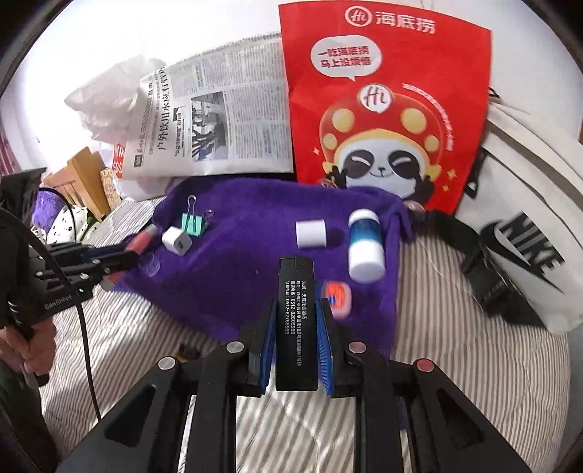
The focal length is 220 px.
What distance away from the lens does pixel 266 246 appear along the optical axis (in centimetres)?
26.3

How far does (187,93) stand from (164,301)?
0.289 metres

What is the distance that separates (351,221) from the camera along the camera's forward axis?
24.2 cm

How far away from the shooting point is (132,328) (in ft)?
0.667

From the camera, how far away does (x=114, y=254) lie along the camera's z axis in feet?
0.513

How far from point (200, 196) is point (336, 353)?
13.09 inches

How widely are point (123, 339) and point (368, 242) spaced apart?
11.85 inches

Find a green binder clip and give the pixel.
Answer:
[193, 223]

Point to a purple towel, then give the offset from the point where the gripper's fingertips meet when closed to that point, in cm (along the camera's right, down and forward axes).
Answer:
(255,233), offset (-5.2, -5.4, 15.0)

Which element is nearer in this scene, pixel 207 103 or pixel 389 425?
pixel 389 425

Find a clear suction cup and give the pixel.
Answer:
(150, 266)

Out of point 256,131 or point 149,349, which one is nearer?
point 149,349

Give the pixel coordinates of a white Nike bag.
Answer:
(528,233)

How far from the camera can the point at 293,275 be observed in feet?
0.414

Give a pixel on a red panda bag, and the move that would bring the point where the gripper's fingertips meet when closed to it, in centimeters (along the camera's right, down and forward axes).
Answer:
(386, 109), offset (9.5, -18.3, 6.3)

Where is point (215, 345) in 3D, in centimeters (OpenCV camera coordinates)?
(-7.8, 9.5, 19.1)

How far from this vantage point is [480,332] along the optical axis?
164mm

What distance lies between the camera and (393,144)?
21.6 cm

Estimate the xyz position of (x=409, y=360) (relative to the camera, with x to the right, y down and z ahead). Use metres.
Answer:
(0.101, 0.102, 0.164)

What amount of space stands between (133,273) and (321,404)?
0.809 ft

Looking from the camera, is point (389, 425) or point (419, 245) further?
point (419, 245)

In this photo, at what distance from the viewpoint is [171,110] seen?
0.263 metres

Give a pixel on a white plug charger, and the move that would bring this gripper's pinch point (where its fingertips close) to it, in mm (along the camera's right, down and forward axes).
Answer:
(176, 241), offset (-152, -43, 123)
